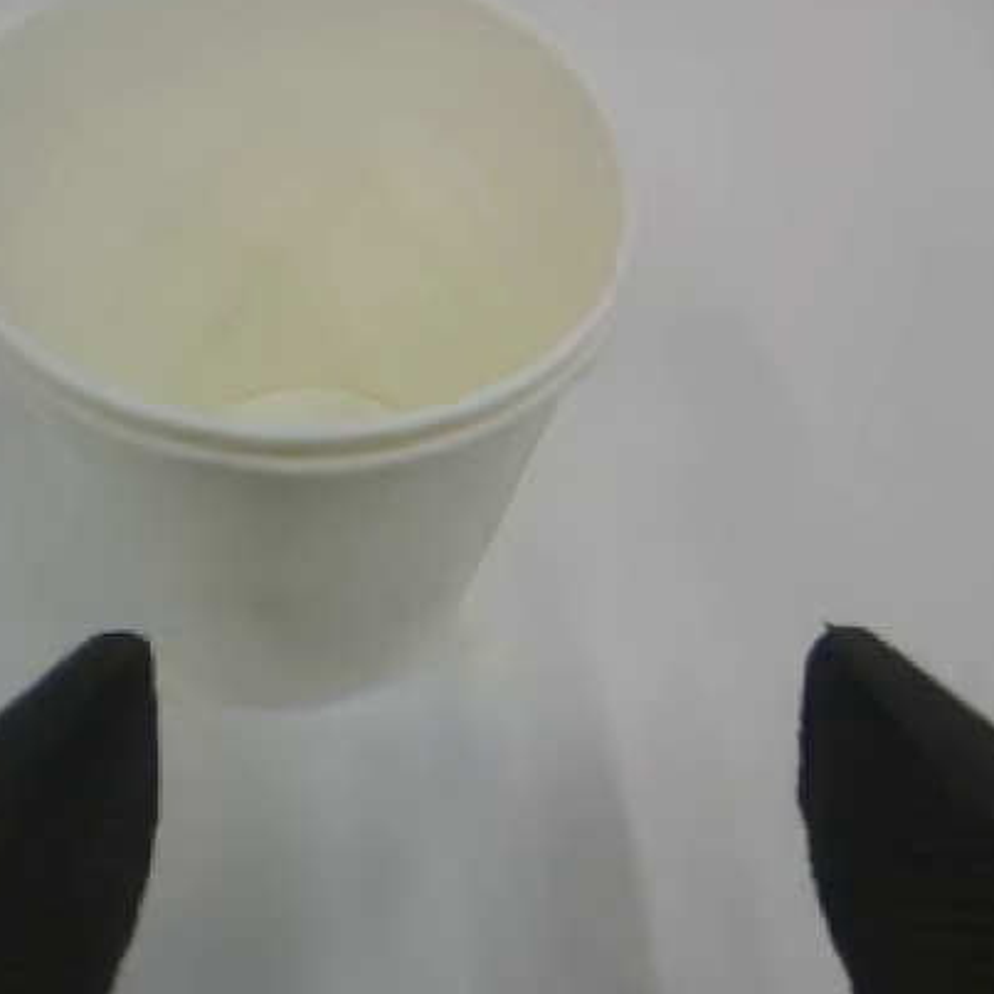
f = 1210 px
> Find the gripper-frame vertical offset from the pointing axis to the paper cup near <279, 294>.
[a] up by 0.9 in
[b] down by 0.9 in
a
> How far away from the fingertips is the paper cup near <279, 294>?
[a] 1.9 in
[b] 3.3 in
b
